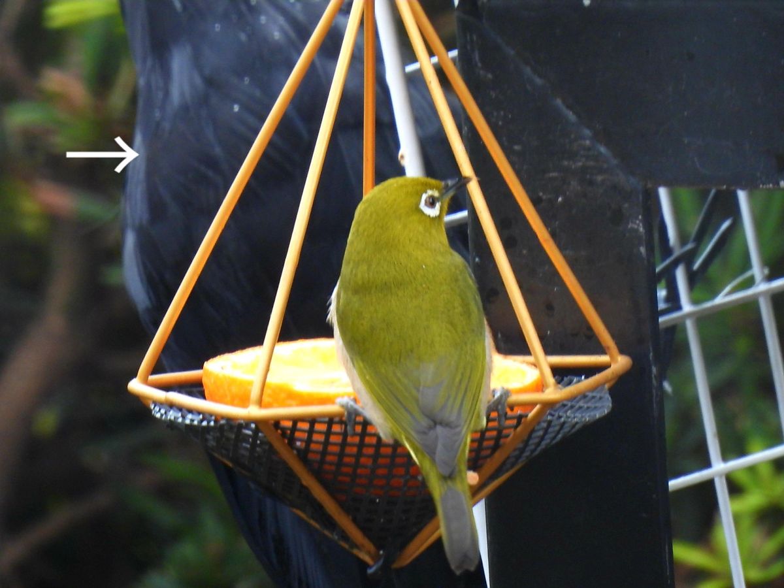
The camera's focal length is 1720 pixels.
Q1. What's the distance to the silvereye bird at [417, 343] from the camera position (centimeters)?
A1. 43.9 cm.

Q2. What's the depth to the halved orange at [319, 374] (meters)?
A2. 0.483 m.

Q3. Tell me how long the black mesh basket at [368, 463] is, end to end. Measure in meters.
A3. 0.115 m.

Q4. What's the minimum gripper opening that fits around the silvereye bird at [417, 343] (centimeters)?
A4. 3.8 cm.

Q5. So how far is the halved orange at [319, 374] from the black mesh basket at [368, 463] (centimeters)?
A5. 4.5 cm.

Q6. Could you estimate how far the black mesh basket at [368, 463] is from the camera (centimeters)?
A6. 44.6 cm.

